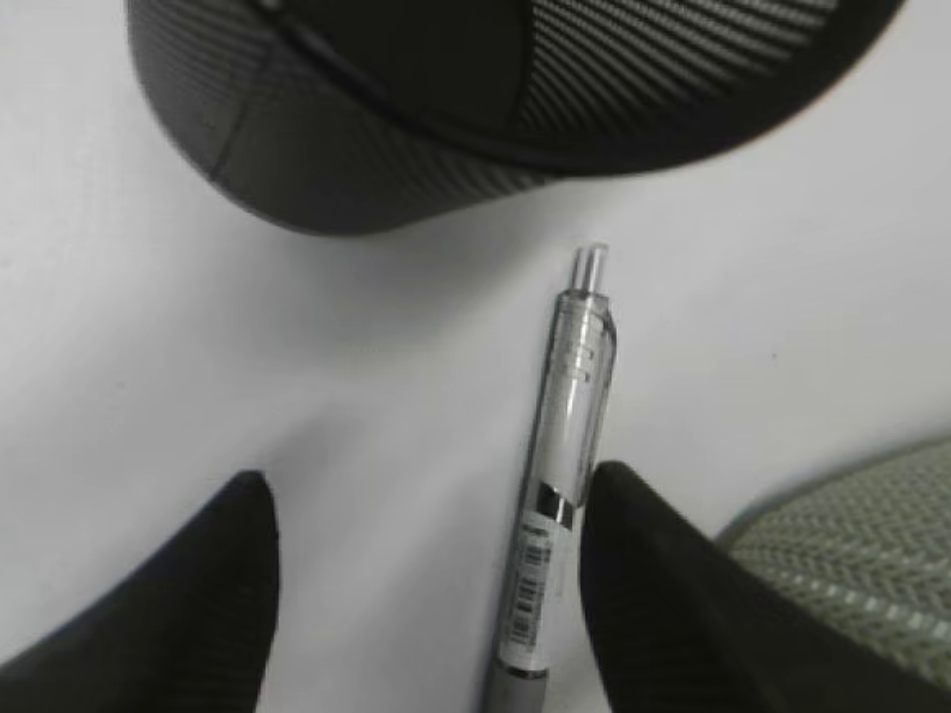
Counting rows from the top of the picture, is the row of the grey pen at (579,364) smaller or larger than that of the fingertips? The row number is smaller for the grey pen at (579,364).
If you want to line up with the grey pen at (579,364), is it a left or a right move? The answer is right.
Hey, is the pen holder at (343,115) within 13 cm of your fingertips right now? Yes.
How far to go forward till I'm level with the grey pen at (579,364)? 5.7 cm or so.
